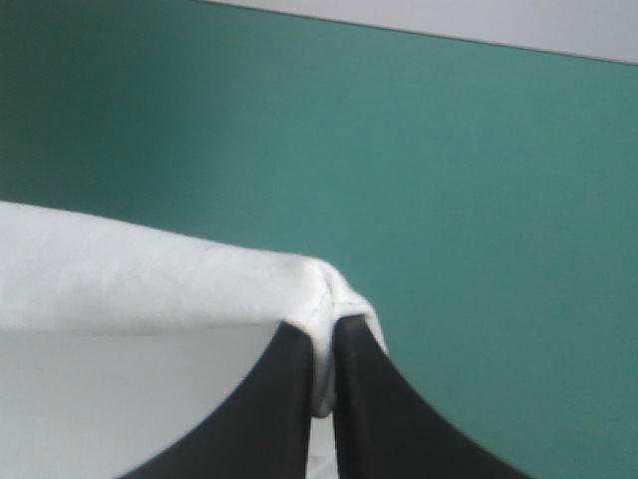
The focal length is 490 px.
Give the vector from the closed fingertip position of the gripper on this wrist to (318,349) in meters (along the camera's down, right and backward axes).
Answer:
(-0.004, -0.001, 0.019)

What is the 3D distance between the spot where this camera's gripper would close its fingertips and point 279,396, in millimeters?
43

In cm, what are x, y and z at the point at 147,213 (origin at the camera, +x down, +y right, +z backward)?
(-0.2, -12.7, -36.8)

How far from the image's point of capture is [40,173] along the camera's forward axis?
14.68 inches

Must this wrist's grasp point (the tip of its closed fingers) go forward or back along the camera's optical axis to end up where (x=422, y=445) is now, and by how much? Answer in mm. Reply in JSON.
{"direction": "back", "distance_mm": 56}

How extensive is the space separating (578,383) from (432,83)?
0.864 feet

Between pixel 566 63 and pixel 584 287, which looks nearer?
pixel 584 287

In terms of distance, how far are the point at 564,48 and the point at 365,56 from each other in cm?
18.5

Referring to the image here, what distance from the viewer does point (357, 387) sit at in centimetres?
8.3

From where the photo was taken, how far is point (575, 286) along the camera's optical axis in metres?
0.38

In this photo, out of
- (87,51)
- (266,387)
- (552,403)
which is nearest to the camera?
(266,387)

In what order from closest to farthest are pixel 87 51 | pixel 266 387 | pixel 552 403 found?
pixel 266 387 < pixel 552 403 < pixel 87 51

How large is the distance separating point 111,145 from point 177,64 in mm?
91

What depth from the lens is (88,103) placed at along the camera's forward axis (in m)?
0.40

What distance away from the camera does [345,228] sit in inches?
14.89

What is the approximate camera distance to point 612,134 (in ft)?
1.41

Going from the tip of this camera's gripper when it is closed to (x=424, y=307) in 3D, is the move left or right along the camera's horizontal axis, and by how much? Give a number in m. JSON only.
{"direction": "right", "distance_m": 0.076}

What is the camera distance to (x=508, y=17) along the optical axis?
44.5 cm

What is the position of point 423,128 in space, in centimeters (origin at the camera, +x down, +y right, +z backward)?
(-7.5, 8.9, -41.8)

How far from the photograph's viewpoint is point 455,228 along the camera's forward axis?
0.39 metres

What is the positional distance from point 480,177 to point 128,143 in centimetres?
28.4

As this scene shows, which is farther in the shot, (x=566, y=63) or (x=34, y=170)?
(x=566, y=63)

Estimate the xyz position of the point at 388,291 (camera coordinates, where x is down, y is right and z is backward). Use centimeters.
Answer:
(5.6, 5.2, -36.2)

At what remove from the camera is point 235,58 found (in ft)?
1.41

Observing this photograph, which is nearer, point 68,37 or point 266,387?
point 266,387

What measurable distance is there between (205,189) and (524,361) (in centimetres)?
26.5

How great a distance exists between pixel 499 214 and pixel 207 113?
9.82 inches
